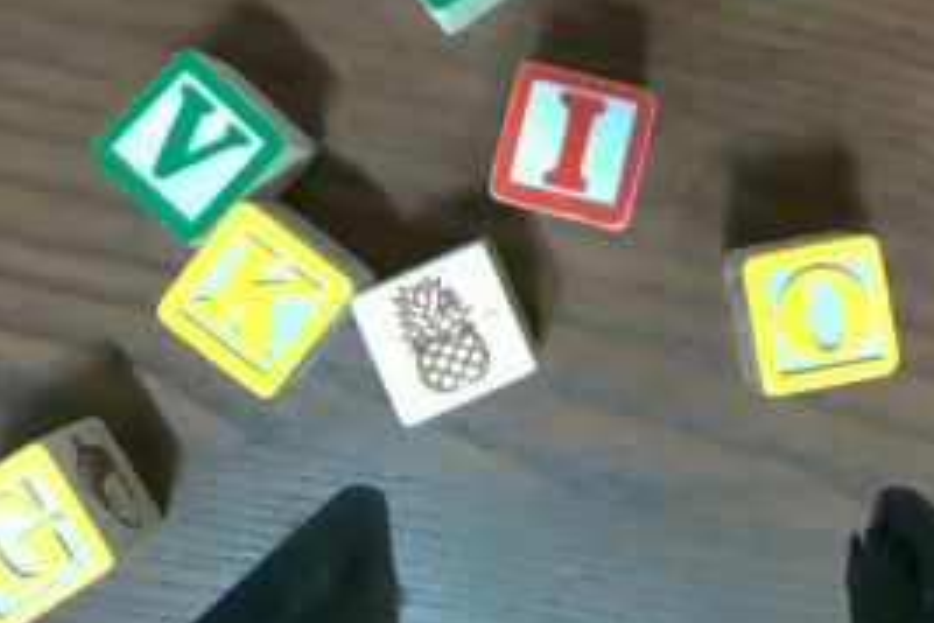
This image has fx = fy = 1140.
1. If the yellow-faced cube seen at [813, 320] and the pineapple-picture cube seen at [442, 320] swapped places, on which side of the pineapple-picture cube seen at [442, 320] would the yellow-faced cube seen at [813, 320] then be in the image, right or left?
left
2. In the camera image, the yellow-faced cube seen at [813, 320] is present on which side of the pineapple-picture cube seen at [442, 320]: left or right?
right
